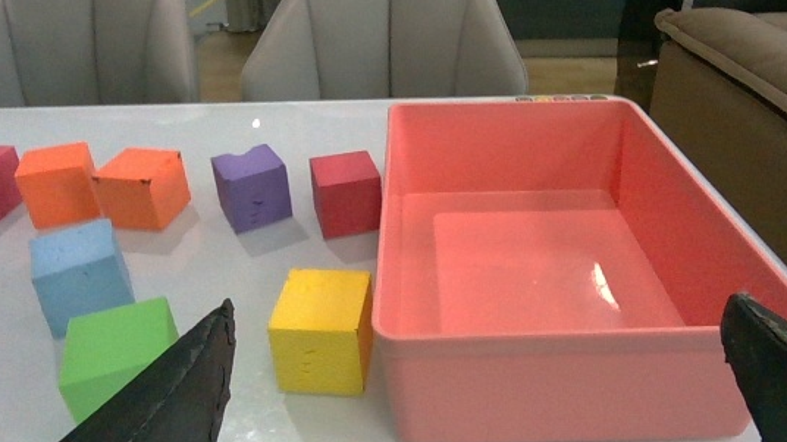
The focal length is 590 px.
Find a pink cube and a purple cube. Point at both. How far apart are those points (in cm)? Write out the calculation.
Pink cube: at (344, 179), depth ≈ 54.9 cm
Purple cube: at (253, 190), depth ≈ 56.8 cm
Gap in the image plane ≈ 9.1 cm
Depth gap = 56.8 - 54.9 = 1.9 cm
Straight-line distance = √(gap in the image plane² + depth gap²) = √(9.1² + 1.9²) = 9.3 cm
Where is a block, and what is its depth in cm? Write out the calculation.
Pixel: (319, 323)
Edge pixels: (319, 392), (322, 270)
Size in pixels = √((322 - 319)² + (392 - 270)²) = 122 px
Actual size ≈ 8.4 cm
Distance from the camera = focal length · actual size / size in pixels = 590 · 8.4 / 122 = 40.6 cm
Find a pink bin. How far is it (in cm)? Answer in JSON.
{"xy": [563, 265], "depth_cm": 53.1}
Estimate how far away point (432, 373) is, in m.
0.330
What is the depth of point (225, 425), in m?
0.392
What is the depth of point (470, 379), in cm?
33.5
